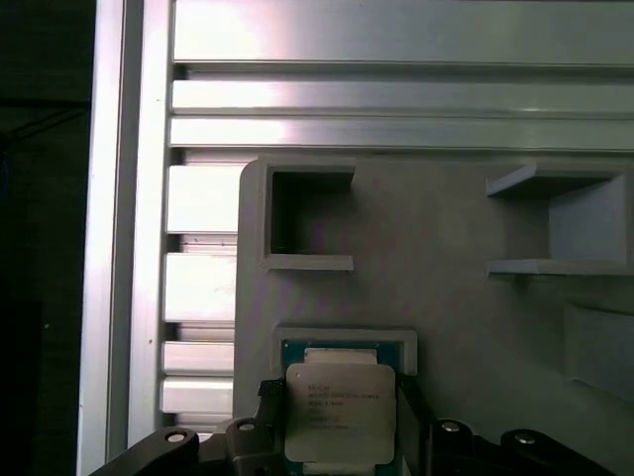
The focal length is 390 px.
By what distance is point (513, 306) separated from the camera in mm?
167

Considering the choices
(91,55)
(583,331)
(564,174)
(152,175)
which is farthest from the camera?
(91,55)

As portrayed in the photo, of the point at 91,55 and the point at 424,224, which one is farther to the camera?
the point at 91,55

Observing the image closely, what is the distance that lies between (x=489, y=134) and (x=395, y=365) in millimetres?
112

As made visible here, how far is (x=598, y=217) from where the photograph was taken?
0.455 feet

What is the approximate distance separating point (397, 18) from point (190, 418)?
0.207 meters

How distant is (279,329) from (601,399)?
14.0 centimetres

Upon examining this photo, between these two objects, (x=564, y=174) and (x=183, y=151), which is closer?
(x=564, y=174)

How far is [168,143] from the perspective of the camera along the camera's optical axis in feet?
0.598

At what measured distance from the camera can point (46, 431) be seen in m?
0.997

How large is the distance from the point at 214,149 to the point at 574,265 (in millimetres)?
152

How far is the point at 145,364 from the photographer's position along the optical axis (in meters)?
0.176

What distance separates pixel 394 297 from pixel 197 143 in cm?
11.3

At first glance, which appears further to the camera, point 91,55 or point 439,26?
point 91,55

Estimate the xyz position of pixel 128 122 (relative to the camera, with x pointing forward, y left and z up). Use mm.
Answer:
(183, 88, 56)

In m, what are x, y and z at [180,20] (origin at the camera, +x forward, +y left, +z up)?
(0.184, 0.064, 0.105)

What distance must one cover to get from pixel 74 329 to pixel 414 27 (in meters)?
1.116

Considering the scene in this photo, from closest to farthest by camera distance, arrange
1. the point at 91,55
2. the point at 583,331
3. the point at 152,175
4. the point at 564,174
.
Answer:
the point at 564,174 < the point at 583,331 < the point at 152,175 < the point at 91,55

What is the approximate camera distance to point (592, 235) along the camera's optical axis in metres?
0.142

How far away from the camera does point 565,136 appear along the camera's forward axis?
178 millimetres

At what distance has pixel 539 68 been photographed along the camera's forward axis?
18.0 centimetres

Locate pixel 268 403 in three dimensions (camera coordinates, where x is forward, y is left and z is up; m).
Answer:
(0.131, 0.015, -0.054)

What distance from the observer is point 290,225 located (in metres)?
0.171
